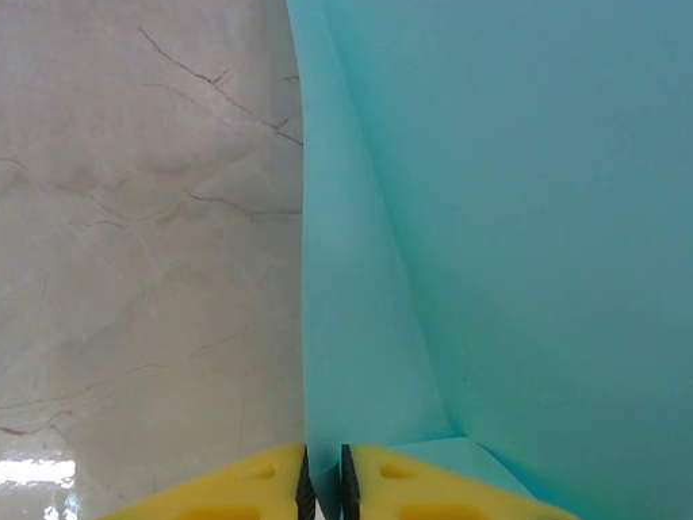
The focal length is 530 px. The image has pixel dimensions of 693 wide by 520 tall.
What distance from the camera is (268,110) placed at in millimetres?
105

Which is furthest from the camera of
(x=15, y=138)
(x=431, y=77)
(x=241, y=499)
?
(x=431, y=77)

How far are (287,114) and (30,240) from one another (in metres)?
0.054

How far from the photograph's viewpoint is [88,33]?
0.095 metres

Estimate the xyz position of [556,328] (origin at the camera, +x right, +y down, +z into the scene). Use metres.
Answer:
(0.049, 0.016, 0.127)

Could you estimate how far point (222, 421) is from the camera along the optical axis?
10.7 centimetres

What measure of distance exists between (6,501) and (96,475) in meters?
0.017

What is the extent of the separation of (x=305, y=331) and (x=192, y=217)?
3.2 cm

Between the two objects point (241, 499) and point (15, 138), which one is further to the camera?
point (15, 138)

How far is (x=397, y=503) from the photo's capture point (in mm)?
68

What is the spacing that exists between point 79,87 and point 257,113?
33mm

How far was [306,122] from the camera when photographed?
109mm

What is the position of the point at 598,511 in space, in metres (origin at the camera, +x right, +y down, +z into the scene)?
(0.059, 0.059, 0.125)

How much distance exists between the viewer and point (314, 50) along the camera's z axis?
108 millimetres

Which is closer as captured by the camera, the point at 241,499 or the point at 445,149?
the point at 241,499

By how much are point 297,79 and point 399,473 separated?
7.5 centimetres

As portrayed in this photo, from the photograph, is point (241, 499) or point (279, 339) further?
point (279, 339)

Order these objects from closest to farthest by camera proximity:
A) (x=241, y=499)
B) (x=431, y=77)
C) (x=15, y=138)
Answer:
(x=241, y=499)
(x=15, y=138)
(x=431, y=77)

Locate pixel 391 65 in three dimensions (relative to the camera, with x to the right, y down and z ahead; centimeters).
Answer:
(0.9, -4.1, 11.2)

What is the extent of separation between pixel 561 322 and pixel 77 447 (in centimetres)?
10.8

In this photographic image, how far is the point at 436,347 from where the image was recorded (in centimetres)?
12.2

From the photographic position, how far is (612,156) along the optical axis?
126mm

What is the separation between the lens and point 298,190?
10.8 centimetres
